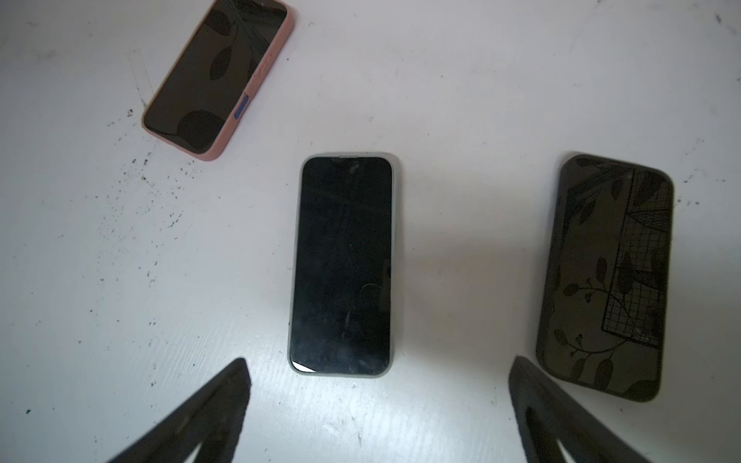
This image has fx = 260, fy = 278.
> To put the black phone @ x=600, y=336 dead centre, is aiming the camera a bit more to the left the correct fix?
No
> In photo terms, if a rope tied to the black phone is pulled leftwards, does the black phone move away from the centre or toward the centre?
Toward the centre
> Does the part of the pink case @ x=222, y=139 fall inside the right half of the frame?
No
